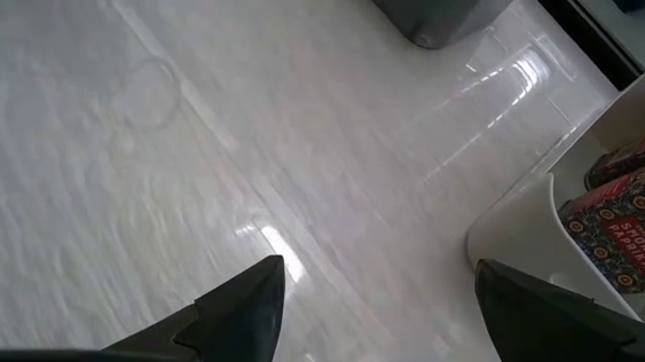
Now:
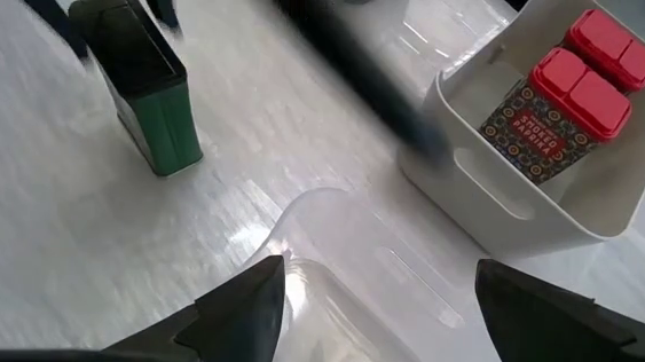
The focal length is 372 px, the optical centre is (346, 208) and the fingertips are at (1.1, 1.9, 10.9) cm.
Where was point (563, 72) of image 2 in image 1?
out of view
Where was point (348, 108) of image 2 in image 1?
[413, 179]
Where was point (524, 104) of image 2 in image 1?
[631, 212]
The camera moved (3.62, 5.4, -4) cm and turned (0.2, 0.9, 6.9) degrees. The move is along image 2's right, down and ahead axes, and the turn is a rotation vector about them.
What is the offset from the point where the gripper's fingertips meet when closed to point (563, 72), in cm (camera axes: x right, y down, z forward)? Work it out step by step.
In image 1: out of view, so can't triangulate
Depth by eye ≈ 23.6 cm
Right of the camera ≈ 13.9 cm
Down from the camera ≈ -8.7 cm
Offset = (right, down, depth) - fingertips = (13.9, -8.7, 23.6) - (1.1, 1.9, 10.9) = (12.8, -10.6, 12.7) cm
Between the fingers? no
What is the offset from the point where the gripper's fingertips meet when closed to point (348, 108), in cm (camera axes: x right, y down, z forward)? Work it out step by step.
In image 1: (413, 179)
Lens distortion: small
Corrected for the turn = (413, 179) rotated by (-0.2, -0.9, -6.9) degrees = (403, 173)
Disparity in y = 173 - 108 = 65 px
Pixels from centre = 173 - 208 = -35 px
Depth = (focal length * move down - pixels from centre * move ahead) / disparity = (372 * 5.4 - (-35) * (-4)) / 65 = (2008.8 - 140) / 65 = 1868.8 / 65 = 28.8 cm
Right of the camera = (x - centre x) * depth / focal length = (348 - 346) * 28.8 / 372 = 0.2 cm
Down from the camera = (y - centre y) * depth / focal length = (108 - 208) * 28.8 / 372 = -7.7 cm
Offset = (right, down, depth) - fingertips = (0.2, -7.7, 28.8) - (1.1, 1.9, 10.9) = (-0.9, -9.6, 17.9) cm
Between the fingers? no
